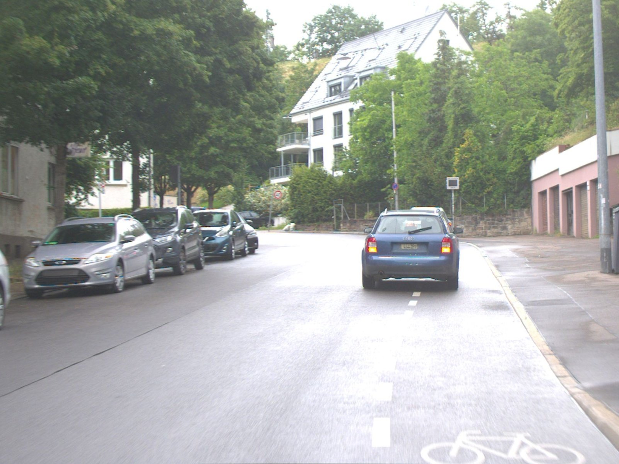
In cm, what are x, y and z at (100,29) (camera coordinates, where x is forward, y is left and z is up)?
(2621, 415, 399)

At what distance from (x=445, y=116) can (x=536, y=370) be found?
2503 inches

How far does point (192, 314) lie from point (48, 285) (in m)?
7.04

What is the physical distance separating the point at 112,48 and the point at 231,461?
2215 centimetres

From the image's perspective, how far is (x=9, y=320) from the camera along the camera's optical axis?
17496 mm

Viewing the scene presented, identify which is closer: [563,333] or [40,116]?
[563,333]

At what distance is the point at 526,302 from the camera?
68.1ft

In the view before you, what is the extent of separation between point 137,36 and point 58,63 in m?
2.26

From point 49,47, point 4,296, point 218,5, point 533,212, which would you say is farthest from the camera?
point 533,212

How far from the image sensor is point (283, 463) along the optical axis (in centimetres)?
803

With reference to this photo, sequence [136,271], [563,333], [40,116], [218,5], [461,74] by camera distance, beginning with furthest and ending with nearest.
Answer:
[461,74], [218,5], [40,116], [136,271], [563,333]

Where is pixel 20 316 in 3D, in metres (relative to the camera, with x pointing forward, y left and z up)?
(20.03, 4.37, -1.28)

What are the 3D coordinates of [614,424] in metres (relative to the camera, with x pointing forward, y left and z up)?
(9.05, -2.08, -1.30)

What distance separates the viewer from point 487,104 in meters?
76.9

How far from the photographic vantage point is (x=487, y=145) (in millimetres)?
70192

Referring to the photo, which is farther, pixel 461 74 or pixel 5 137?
pixel 461 74

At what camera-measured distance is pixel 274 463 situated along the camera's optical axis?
26.4ft

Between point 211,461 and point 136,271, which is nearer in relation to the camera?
point 211,461

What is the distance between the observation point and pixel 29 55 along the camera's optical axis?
23.9 meters

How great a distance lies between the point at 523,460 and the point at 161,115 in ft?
103

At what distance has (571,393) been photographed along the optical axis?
11.2 m

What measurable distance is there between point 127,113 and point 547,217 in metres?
39.4

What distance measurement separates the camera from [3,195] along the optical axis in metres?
36.9
